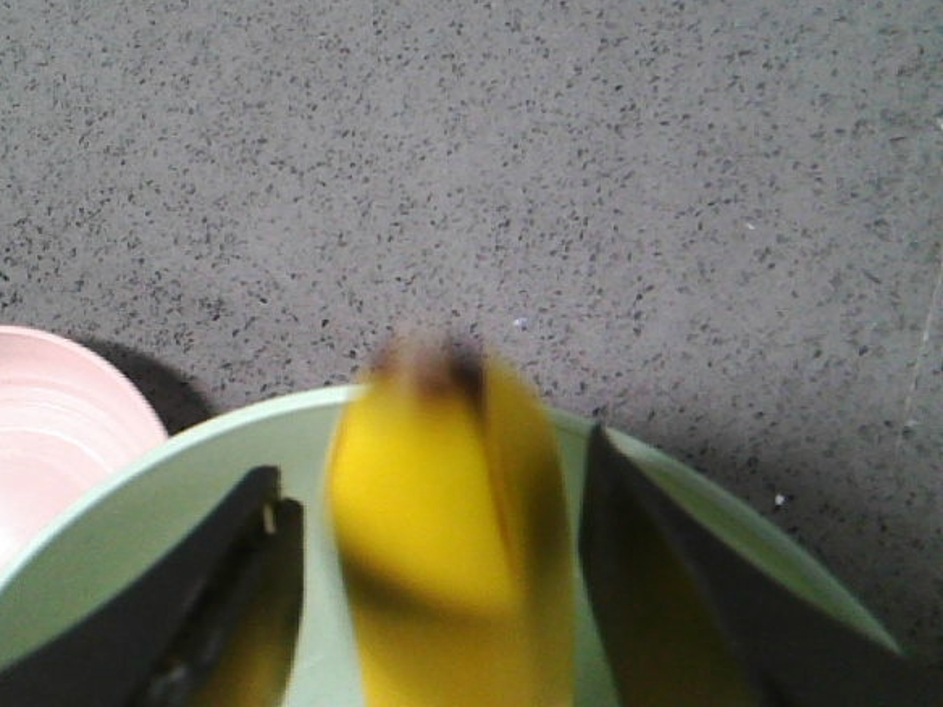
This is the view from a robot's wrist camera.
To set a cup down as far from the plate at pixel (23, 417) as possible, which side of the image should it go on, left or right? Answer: right
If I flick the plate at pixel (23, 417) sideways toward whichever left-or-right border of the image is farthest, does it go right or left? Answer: right
